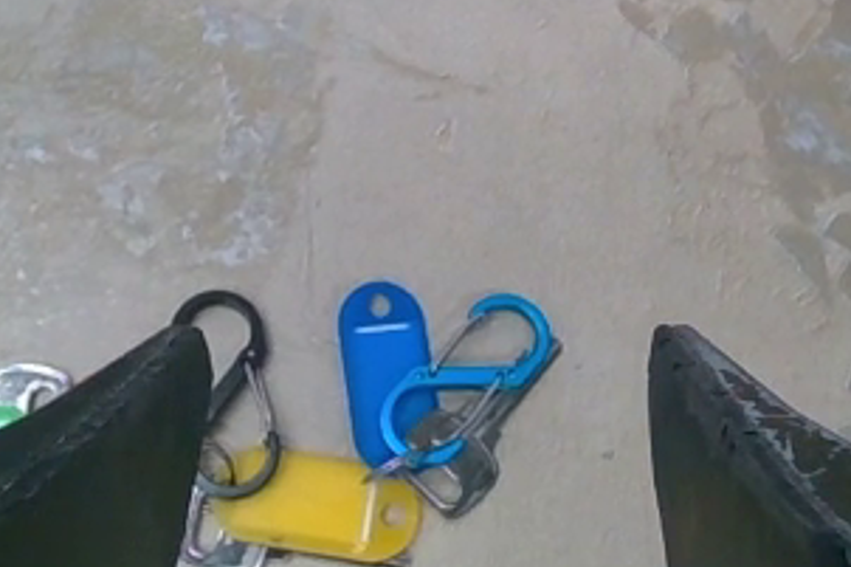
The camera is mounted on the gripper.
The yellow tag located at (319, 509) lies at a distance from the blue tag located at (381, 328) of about 4.6 cm.
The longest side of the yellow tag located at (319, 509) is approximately 4.0 cm.
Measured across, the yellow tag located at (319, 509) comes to 2.2 cm.
